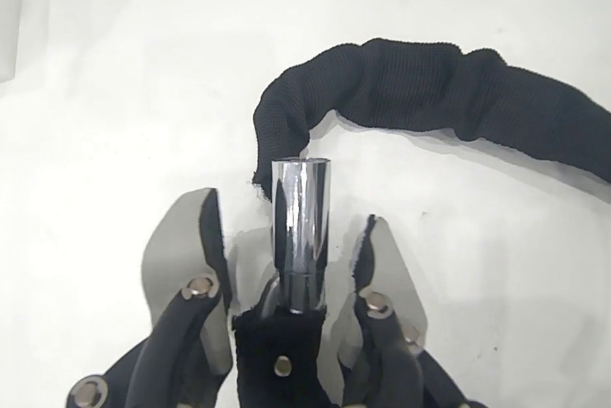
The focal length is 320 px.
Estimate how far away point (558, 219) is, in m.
0.12
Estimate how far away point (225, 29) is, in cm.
16.1
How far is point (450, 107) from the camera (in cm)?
11.9
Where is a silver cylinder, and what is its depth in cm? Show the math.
Location: (301, 181)
Edges: (301, 159), (301, 312)
Size in pixels = 312 - 159 = 153 px
Actual size ≈ 4.8 cm
Depth = focal length × actual size / size in pixels = 320 × 4.8 / 153 = 10.0 cm
